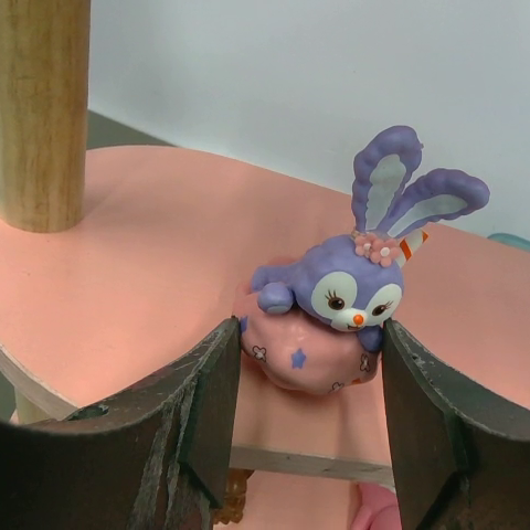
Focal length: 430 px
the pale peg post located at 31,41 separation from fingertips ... 4.7 inches
